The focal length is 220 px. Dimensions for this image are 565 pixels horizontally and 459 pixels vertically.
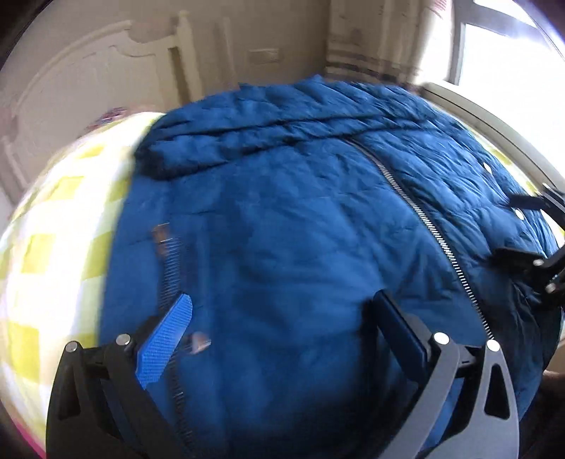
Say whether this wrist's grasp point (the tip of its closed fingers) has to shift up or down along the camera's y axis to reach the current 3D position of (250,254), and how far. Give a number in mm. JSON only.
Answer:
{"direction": "up", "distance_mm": 23}

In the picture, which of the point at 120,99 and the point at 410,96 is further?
the point at 120,99

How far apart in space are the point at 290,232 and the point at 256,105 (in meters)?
0.177

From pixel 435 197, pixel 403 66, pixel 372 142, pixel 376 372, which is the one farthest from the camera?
pixel 403 66

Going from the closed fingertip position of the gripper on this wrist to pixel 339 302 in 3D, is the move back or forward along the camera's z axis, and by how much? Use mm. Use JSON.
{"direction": "back", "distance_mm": 23}

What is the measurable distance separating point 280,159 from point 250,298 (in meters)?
0.127

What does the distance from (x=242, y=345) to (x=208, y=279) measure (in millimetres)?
44

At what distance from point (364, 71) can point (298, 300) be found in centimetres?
100.0

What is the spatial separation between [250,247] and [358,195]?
90mm

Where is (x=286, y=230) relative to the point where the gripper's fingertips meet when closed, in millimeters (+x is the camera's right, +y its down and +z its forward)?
(3, -37, 8)

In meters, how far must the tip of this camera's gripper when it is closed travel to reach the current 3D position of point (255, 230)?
0.042

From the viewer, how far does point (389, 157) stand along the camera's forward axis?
0.606ft

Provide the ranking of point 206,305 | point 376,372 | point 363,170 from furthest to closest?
1. point 363,170
2. point 206,305
3. point 376,372

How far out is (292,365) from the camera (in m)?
0.088

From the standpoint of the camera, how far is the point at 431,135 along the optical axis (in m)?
0.223

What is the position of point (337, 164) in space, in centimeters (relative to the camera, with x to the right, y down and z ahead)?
(4.8, -6.0, 17.9)

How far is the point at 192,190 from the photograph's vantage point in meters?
0.174

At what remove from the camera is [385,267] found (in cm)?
11.9

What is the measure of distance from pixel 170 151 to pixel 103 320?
0.515ft

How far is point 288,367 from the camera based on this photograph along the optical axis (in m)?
0.088

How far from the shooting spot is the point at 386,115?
218mm

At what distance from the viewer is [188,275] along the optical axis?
124 millimetres

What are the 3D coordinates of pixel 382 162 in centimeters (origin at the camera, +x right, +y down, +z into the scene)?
(9.4, -6.7, 18.2)

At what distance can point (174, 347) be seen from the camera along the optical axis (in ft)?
0.276

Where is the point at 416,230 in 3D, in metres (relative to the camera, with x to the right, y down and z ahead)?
(0.092, -0.002, 0.130)

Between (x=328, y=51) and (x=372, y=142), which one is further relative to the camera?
(x=328, y=51)

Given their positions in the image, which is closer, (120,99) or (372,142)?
(372,142)
